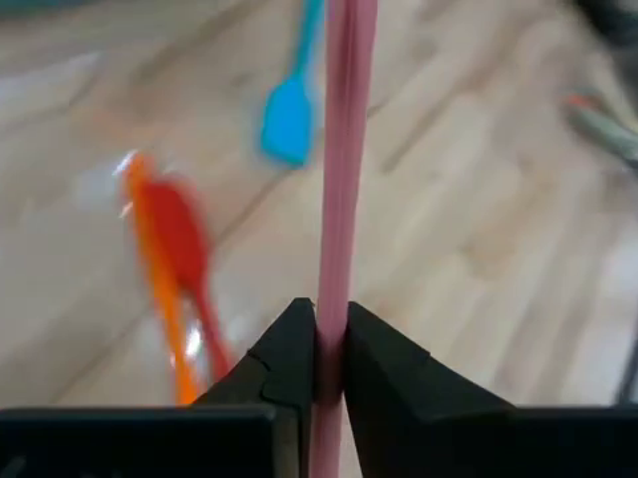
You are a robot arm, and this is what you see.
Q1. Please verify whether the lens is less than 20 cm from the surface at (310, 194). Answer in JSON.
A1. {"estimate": false}

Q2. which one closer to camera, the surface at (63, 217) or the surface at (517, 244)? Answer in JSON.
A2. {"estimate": "surface at (63, 217)"}

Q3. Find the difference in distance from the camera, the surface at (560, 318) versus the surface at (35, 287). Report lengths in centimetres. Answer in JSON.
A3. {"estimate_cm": 27}

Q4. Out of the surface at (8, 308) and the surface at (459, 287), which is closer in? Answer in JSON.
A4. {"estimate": "surface at (8, 308)"}

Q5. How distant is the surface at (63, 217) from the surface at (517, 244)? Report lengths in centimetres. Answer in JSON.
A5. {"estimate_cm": 45}

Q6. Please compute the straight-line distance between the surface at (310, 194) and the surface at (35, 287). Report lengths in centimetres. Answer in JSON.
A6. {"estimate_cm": 21}

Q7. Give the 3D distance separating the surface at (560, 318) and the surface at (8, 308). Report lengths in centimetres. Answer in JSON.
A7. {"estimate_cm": 53}

